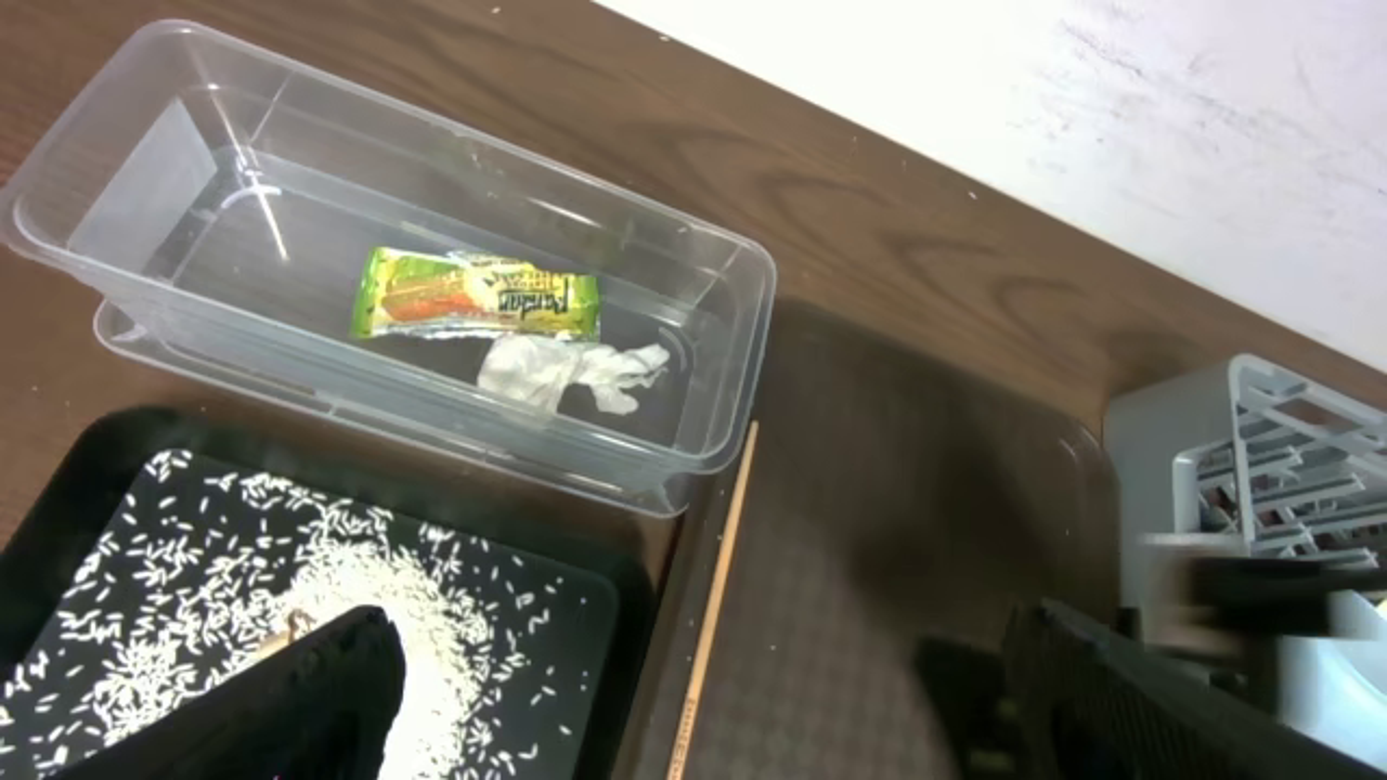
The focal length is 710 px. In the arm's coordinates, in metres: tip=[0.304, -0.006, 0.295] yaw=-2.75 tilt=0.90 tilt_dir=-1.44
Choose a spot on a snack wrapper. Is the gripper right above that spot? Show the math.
Snack wrapper: at (469, 293)
Going straight down, the gripper lands at: (511, 673)
Offset right in the picture ~ -0.047 m
Offset up in the picture ~ 0.204 m
Picture right, in the arm's axes = (cos(yaw), sin(yaw)) = (cos(-2.75), sin(-2.75)) = (-0.924, -0.382)
Picture up, in the arm's axes = (-sin(yaw), cos(yaw)) = (0.382, -0.924)
Move = offset right * picture right + offset up * picture up = -0.047 * (-0.924, -0.382) + 0.204 * (0.382, -0.924) = (0.121, -0.171) m
Goal = tip + move = (0.304, -0.006) + (0.121, -0.171) = (0.425, -0.177) m
Distance to move = sqrt(0.121**2 + (-0.171)**2) = 0.209 m
Lined up (within 0.02 m)? 0.209 >= 0.02, so no
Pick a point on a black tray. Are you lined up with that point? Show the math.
Black tray: at (141, 432)
Going straight down, the gripper lands at: (511, 673)
Offset right in the picture ~ -0.190 m
Offset up in the picture ~ 0.108 m
Picture right, in the arm's axes = (cos(yaw), sin(yaw)) = (cos(-2.75), sin(-2.75)) = (-0.924, -0.382)
Picture up, in the arm's axes = (-sin(yaw), cos(yaw)) = (0.382, -0.924)
Move = offset right * picture right + offset up * picture up = -0.190 * (-0.924, -0.382) + 0.108 * (0.382, -0.924) = (0.217, -0.027) m
Goal = tip + move = (0.304, -0.006) + (0.217, -0.027) = (0.521, -0.033) m
Distance to move = sqrt(0.217**2 + (-0.027)**2) = 0.219 m
Lined up (within 0.02 m)? 0.219 >= 0.02, so no
